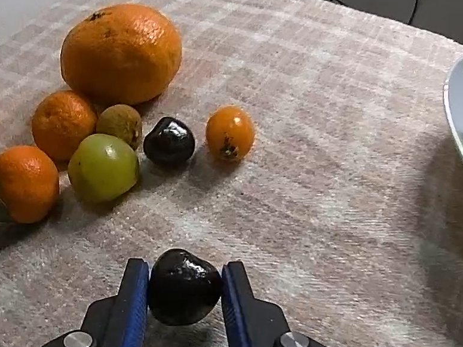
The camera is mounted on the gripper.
Suppose a camera move to centre the big mandarin at pixel (x=122, y=51) is too small. Which side of centre will the big mandarin at pixel (x=122, y=51) still be on, right or left?
Answer: Left.
Quick one: tapping the big mandarin at pixel (x=122, y=51) to move it nearer the tiny orange fruit at pixel (x=229, y=132). left or right side, as seen in the image?
Answer: Left.
With depth measured from the camera, does `depth(the tiny orange fruit at pixel (x=229, y=132)) < depth(the shiny dark fruit at pixel (x=183, y=293))` hold?
Answer: No.
If the shiny dark fruit at pixel (x=183, y=293) were pushed toward the right edge of the photo, would it get horizontally farther from the green fruit at pixel (x=103, y=168)?
Answer: Yes.
Suppose you skip the shiny dark fruit at pixel (x=183, y=293) except when it is nearer the camera than the big mandarin at pixel (x=122, y=51). Do you skip the shiny dark fruit at pixel (x=183, y=293)?
Answer: No.
Seen from the camera, does reaching the tiny orange fruit at pixel (x=229, y=132) from its left put the hand between the green fruit at pixel (x=103, y=168) and the tiny orange fruit at pixel (x=229, y=132)?
Answer: Yes.
